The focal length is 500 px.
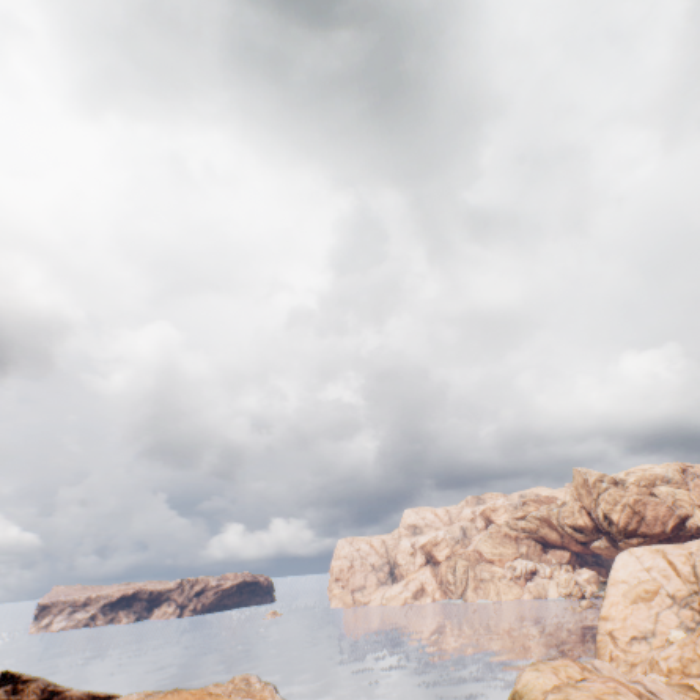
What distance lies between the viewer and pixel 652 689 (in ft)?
108

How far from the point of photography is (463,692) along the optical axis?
73878 mm

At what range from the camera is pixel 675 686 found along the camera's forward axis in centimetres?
4330

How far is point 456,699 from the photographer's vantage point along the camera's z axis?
233 feet

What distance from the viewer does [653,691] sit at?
32.8 m

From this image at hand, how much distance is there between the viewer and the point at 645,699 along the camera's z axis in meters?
30.0

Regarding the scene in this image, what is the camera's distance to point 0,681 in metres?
70.8

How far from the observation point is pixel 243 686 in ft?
203
